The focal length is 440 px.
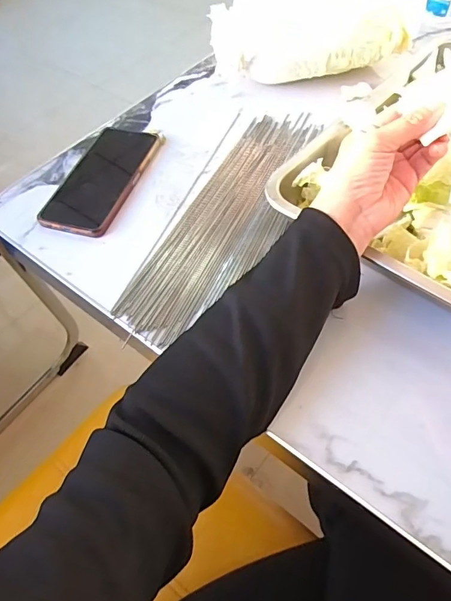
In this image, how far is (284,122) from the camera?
1.821 feet

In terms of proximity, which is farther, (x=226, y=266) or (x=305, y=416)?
(x=226, y=266)

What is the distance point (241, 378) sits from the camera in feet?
0.980

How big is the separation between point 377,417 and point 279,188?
0.222m

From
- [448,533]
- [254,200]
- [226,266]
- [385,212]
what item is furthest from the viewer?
[254,200]

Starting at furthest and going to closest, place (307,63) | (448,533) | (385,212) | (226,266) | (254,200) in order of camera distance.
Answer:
(307,63)
(254,200)
(226,266)
(385,212)
(448,533)

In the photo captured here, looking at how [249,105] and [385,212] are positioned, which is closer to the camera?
[385,212]

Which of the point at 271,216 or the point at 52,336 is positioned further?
the point at 52,336

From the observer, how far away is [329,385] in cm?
34.8

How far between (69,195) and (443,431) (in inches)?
16.87

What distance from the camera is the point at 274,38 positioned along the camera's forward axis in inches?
21.32

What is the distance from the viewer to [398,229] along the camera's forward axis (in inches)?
15.02

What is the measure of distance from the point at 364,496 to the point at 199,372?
14.1cm

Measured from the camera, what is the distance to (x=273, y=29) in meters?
0.538

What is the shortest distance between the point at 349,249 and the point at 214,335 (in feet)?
0.393

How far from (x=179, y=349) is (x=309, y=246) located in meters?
0.118

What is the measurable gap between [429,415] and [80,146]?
0.488m

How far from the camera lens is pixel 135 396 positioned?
30.2cm

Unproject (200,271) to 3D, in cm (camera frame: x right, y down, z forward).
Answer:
(-2.4, -2.8, 42.5)

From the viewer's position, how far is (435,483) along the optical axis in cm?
30.3

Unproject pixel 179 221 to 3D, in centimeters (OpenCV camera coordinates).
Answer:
(-4.8, -8.4, 46.5)

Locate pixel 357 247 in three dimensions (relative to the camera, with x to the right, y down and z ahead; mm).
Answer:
(101, -41, 334)

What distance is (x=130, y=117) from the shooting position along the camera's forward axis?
57.8 cm
